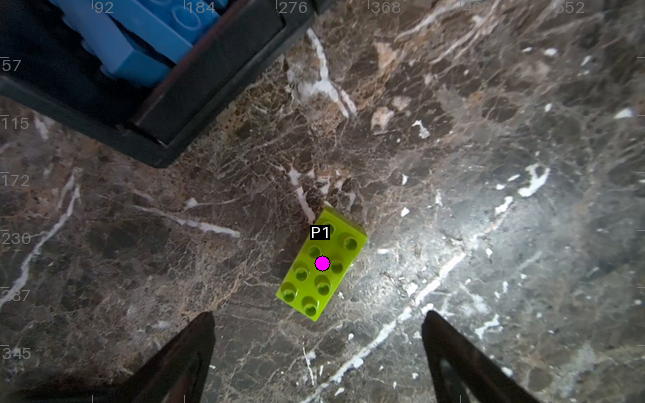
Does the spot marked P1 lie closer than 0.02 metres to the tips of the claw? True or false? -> false
